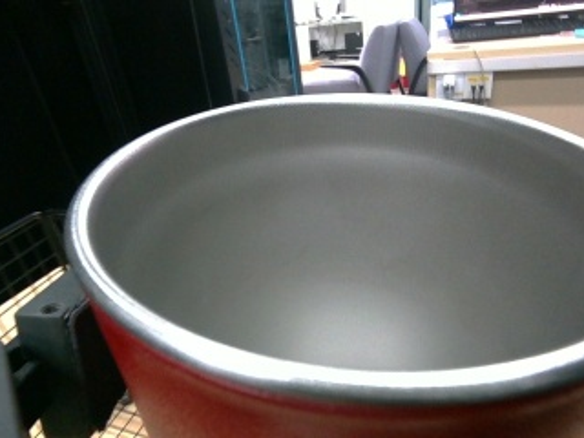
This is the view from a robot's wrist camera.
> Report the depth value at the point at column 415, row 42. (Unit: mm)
3210 mm, roughly.
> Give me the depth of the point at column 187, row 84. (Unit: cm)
123 cm.
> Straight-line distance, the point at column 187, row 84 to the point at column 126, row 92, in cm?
Just about 23 cm.
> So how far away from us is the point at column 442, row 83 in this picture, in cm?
Looks like 127 cm.
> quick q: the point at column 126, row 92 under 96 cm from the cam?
no
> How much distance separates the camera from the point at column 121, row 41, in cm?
Looks like 123 cm.
